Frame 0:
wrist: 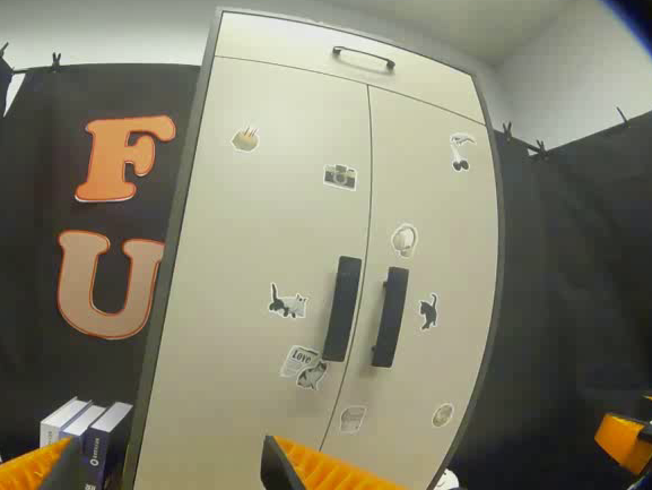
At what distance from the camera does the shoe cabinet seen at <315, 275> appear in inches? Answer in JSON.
{"value_in": 20.2}
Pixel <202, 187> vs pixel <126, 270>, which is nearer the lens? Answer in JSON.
{"value": "pixel <202, 187>"}
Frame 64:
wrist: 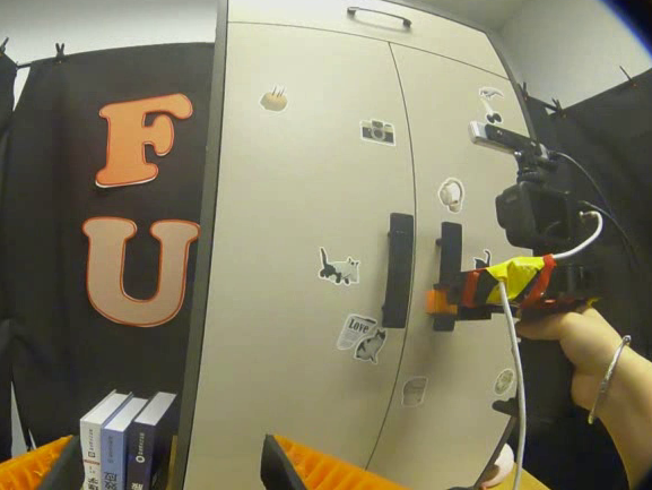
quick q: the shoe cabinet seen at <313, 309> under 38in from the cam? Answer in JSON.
{"value": true}
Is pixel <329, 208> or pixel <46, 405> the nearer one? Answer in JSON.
{"value": "pixel <329, 208>"}
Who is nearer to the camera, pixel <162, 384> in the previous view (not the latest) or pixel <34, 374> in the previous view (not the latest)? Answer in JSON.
{"value": "pixel <162, 384> in the previous view (not the latest)"}
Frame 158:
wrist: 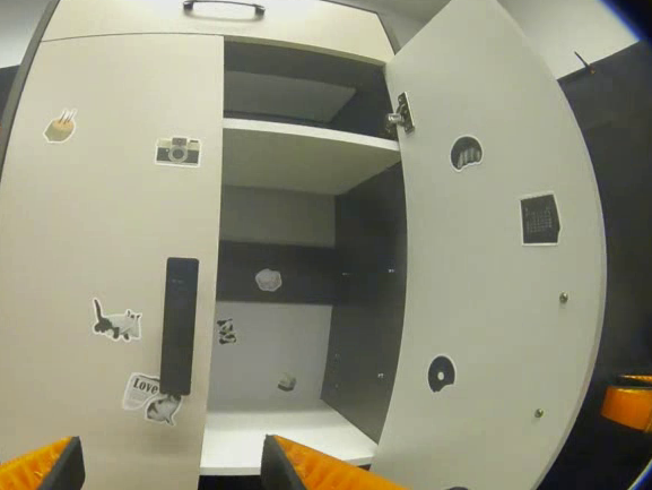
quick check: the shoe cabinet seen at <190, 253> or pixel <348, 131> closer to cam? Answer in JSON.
{"value": "shoe cabinet seen at <190, 253>"}
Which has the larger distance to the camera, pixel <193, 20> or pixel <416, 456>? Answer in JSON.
{"value": "pixel <193, 20>"}
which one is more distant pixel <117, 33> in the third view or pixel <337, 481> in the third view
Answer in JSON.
{"value": "pixel <117, 33> in the third view"}
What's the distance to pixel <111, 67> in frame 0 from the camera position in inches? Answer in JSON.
{"value_in": 36.1}
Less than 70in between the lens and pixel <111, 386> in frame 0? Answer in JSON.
{"value": true}
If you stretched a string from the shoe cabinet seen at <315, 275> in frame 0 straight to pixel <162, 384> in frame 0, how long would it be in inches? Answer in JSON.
{"value_in": 10.8}
